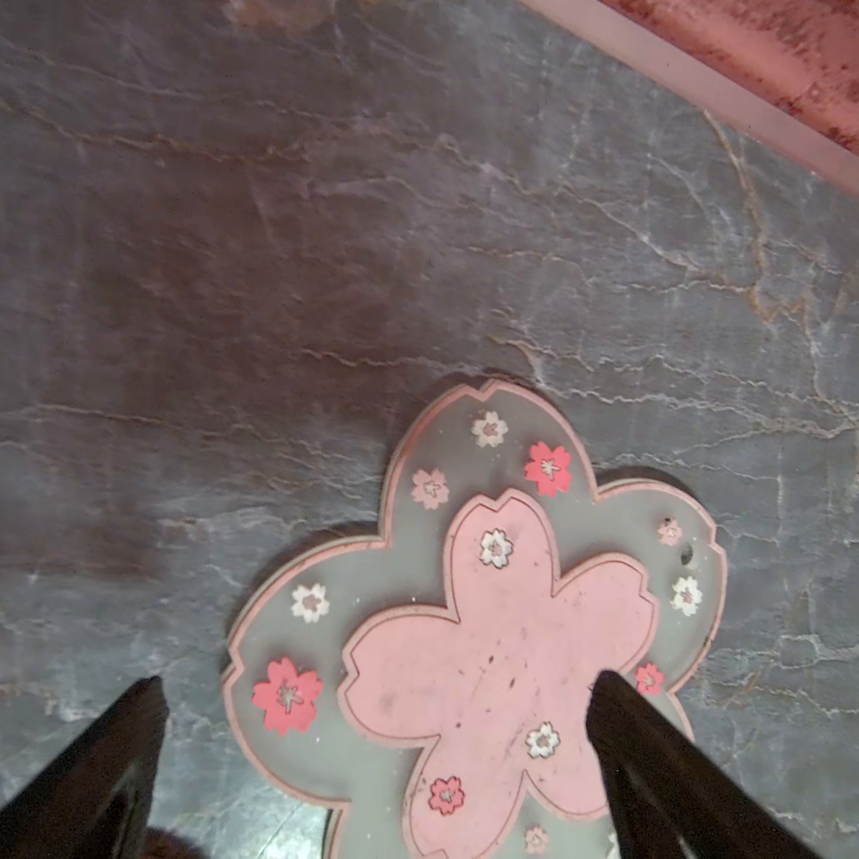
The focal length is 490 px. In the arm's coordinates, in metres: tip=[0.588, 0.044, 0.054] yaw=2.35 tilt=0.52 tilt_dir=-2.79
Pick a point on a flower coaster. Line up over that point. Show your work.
Flower coaster: pixel (422, 648)
Spot straight below the gripper: (341, 631)
Offset right in the picture ≈ 0.022 m
Offset up in the picture ≈ -0.006 m
Picture right, in the arm's axes = (cos(yaw), sin(yaw)) = (cos(2.35), sin(2.35)) = (-0.703, 0.711)
Picture up, in the arm's axes = (-sin(yaw), cos(yaw)) = (-0.711, -0.703)
Move = offset right × picture right + offset up × picture up = 0.022 × (-0.703, 0.711) + (-0.006) × (-0.711, -0.703) = (-0.011, 0.020) m
New position = tip + move = (0.588, 0.044) + (-0.011, 0.020) = (0.577, 0.064) m
Distance to move = √((-0.011)² + 0.020²) = 0.023 m
Lined up to begin with (within 0.02 m)? 0.023 ≥ 0.02, so no
